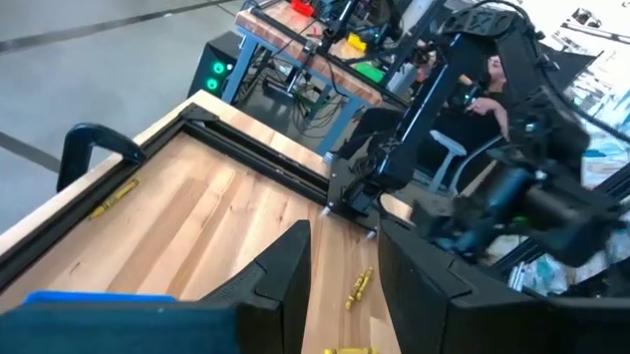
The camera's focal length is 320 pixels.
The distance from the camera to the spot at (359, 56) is 1.78 metres.
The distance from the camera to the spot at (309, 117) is 3.01 metres.
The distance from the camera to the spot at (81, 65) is 2.04 metres.
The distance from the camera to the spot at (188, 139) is 0.59 metres.
